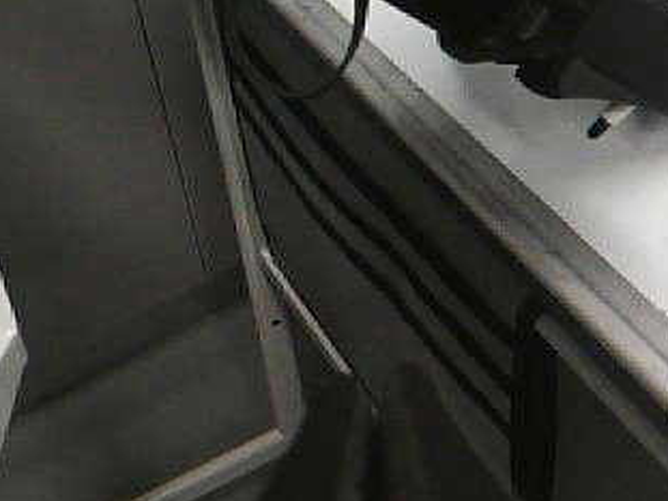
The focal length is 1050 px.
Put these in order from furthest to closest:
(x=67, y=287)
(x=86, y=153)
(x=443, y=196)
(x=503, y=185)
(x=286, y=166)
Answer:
(x=67, y=287) → (x=86, y=153) → (x=286, y=166) → (x=443, y=196) → (x=503, y=185)

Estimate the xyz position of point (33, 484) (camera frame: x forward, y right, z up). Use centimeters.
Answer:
(136.5, -37.3, -28.9)

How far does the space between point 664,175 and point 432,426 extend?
278 mm

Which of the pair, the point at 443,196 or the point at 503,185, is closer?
the point at 503,185

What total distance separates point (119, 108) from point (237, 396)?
426 millimetres

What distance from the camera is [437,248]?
22.41 inches

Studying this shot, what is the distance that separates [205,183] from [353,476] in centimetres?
121.8

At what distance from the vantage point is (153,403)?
141.2 centimetres

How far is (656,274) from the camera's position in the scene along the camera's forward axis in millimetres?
345

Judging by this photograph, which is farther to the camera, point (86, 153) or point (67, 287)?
point (67, 287)

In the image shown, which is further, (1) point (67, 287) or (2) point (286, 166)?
(1) point (67, 287)

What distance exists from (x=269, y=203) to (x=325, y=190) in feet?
0.56

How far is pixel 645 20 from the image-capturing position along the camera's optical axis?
11.72 inches

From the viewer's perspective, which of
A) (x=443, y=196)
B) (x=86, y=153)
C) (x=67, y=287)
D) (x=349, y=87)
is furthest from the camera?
(x=67, y=287)

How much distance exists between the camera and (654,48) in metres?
0.30

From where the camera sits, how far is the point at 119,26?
3.583ft

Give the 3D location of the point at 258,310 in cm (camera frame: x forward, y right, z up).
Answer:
(108.9, -7.7, -6.1)

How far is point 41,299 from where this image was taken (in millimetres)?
1294

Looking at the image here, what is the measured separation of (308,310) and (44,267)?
0.46 m

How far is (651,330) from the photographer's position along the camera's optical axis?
33.8cm

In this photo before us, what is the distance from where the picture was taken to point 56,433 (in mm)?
1409

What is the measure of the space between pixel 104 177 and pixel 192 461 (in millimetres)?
377

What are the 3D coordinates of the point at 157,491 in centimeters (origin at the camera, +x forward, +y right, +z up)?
(127.7, -20.5, -28.0)
